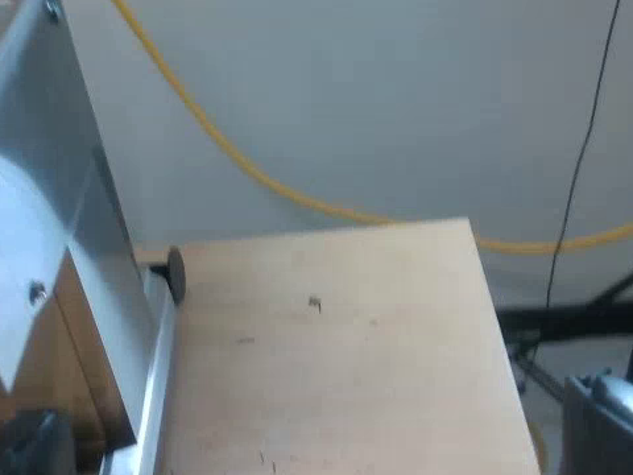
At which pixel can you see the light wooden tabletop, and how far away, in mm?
(330, 396), 645 mm

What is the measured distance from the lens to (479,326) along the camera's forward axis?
691 millimetres

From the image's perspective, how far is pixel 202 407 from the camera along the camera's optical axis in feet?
2.114

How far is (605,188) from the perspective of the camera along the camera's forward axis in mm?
1330

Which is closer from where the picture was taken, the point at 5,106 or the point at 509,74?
the point at 5,106

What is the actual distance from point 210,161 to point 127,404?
0.732 meters

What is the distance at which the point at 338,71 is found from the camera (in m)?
1.165

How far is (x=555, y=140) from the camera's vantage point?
49.87 inches

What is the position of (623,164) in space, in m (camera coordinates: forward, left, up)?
(1.302, -0.486, 0.116)

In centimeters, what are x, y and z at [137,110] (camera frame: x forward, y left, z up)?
(118.0, 26.1, 18.6)

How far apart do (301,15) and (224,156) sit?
251 mm

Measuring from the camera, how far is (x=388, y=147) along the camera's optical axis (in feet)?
4.113

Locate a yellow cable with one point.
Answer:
[264,178]

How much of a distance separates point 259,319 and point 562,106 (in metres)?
0.712

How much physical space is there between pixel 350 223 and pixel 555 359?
52.9cm

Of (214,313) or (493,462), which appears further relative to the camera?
(214,313)

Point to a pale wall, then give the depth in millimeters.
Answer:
[396,66], 1165 millimeters

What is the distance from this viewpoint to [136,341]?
595mm

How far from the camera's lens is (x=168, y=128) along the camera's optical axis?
1202mm

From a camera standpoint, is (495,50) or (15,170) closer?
(15,170)
